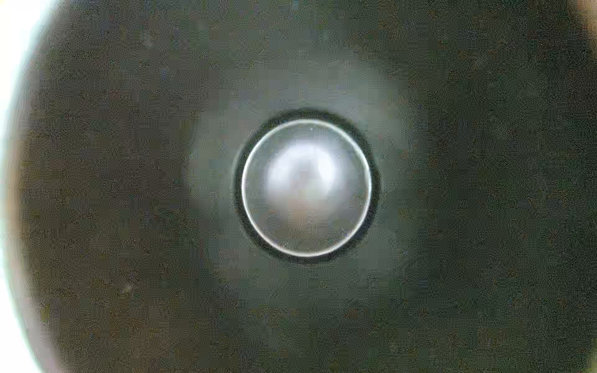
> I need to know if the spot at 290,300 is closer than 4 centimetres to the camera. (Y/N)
N.
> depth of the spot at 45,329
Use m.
0.038 metres.
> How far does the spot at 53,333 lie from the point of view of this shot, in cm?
3.9 centimetres.
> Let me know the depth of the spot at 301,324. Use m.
0.079 metres.
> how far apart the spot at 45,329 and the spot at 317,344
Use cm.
8.3 centimetres.
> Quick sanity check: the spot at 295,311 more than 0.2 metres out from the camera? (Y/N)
N.
